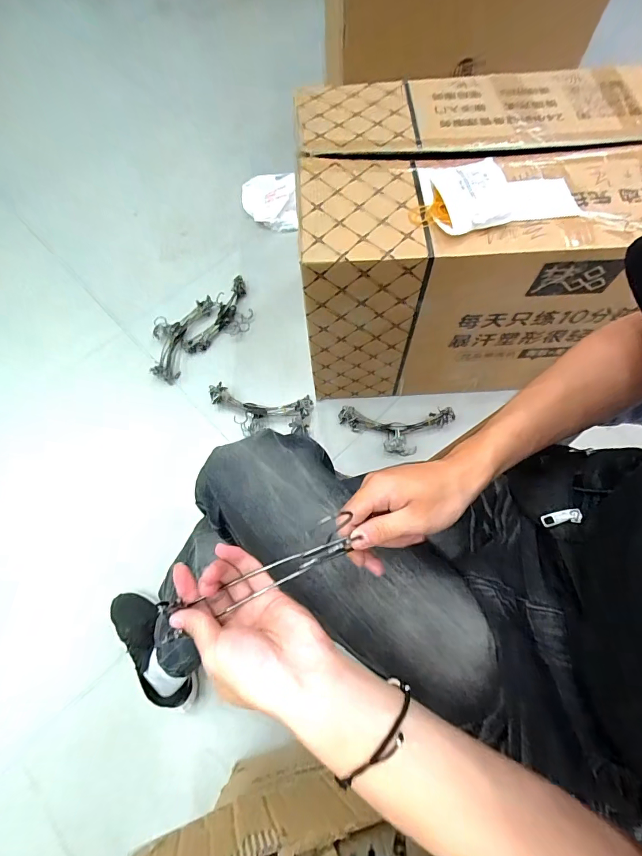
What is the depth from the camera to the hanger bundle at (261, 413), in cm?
109.3
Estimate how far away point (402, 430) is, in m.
1.041
